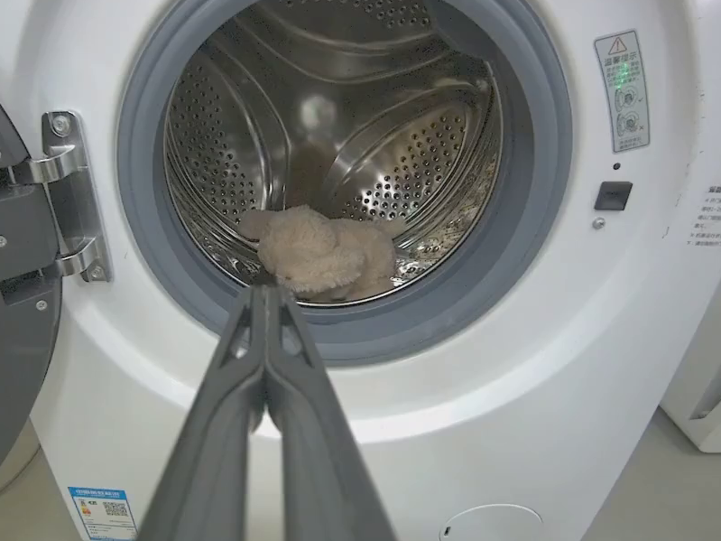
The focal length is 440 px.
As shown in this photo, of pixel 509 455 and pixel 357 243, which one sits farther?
pixel 357 243

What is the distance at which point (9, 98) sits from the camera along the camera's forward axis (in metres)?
0.262

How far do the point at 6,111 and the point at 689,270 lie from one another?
521 millimetres

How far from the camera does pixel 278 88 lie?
58.9 centimetres

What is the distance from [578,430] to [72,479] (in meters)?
0.534

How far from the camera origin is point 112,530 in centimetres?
49.1

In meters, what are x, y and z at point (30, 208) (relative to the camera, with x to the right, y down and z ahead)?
(-0.223, -0.043, 0.264)

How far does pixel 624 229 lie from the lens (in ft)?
1.260

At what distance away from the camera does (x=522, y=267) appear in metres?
0.392

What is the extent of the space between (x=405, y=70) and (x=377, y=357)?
15.08 inches

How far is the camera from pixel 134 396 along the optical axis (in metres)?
0.392

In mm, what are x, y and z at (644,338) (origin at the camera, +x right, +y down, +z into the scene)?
(234, 57, 413)

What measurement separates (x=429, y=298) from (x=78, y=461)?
410 mm

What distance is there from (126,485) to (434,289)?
1.302ft

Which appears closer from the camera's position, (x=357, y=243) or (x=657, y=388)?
(x=657, y=388)

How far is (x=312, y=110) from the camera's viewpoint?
611 mm

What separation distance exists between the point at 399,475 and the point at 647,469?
49.7cm

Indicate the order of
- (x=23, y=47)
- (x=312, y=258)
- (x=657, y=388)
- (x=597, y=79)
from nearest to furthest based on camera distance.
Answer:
(x=23, y=47) < (x=597, y=79) < (x=657, y=388) < (x=312, y=258)

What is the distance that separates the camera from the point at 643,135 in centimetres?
35.1

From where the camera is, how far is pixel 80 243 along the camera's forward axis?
1.062 ft

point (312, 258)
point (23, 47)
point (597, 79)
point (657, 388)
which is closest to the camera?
point (23, 47)

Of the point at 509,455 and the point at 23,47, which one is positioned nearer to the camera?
the point at 23,47

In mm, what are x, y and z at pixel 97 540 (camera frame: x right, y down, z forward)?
(-330, 345, 498)
